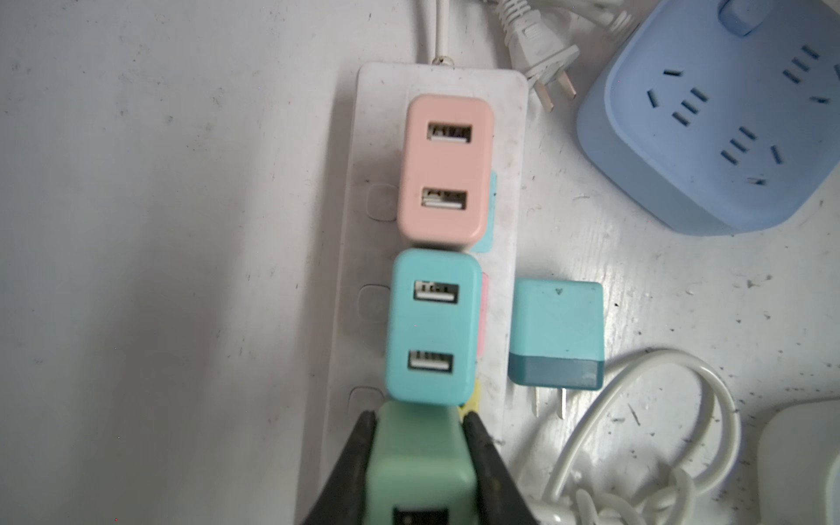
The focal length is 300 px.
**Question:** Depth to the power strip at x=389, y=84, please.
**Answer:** Approximately 5.2 inches

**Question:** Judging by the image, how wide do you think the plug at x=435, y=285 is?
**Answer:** Approximately 1.0 inches

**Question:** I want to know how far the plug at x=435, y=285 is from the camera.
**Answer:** Approximately 3.4 inches

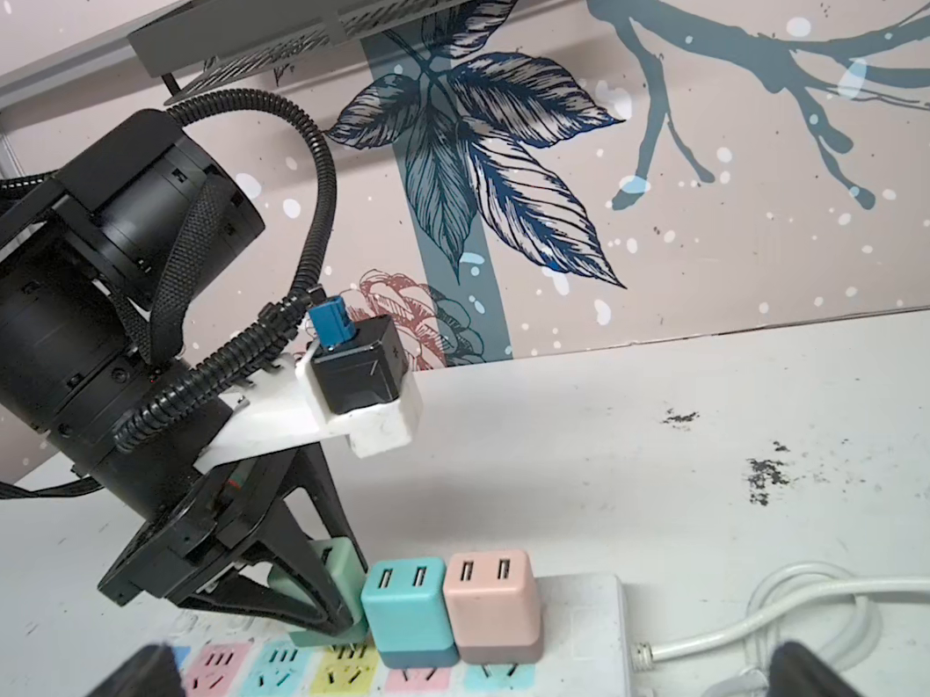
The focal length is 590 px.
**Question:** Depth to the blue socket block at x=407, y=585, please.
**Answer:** Approximately 11.3 inches

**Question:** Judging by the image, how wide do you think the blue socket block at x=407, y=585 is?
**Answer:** Approximately 1.5 inches

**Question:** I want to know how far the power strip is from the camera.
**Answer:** Approximately 12.3 inches

